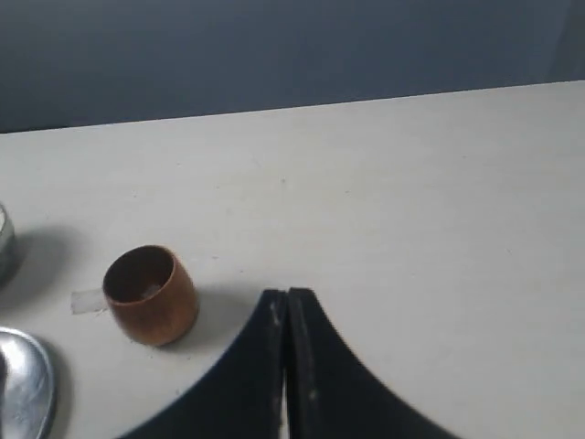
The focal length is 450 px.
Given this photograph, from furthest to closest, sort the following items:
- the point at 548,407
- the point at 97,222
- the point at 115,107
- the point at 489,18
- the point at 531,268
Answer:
the point at 115,107, the point at 489,18, the point at 97,222, the point at 531,268, the point at 548,407

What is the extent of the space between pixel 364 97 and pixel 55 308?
28.79 inches

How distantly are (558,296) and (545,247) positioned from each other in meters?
0.060

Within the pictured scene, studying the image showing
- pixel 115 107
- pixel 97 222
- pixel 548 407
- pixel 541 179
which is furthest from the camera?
pixel 115 107

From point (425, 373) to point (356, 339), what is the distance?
0.211 ft

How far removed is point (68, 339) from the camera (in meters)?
0.452

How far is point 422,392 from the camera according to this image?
1.216 ft

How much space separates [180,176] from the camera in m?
0.620

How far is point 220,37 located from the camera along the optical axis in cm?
89.3

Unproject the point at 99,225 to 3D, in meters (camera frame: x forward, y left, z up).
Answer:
(0.569, 0.241, -0.031)

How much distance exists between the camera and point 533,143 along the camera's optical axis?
57.9cm

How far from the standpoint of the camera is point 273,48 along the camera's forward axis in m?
0.907

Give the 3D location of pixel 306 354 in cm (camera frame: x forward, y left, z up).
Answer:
(8.4, -0.3, -2.9)

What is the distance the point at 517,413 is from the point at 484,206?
0.229 m

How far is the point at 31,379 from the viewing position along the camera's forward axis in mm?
420

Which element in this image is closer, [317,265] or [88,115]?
[317,265]

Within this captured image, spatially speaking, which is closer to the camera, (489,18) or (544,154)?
(544,154)

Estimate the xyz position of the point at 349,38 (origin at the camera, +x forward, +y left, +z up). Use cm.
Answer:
(89.1, -11.5, 31.9)

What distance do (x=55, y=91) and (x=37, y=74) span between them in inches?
1.76

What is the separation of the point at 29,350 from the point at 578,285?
20.61 inches

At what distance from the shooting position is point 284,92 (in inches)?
38.45

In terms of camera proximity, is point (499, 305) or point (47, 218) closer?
point (499, 305)

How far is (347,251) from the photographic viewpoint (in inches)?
19.16
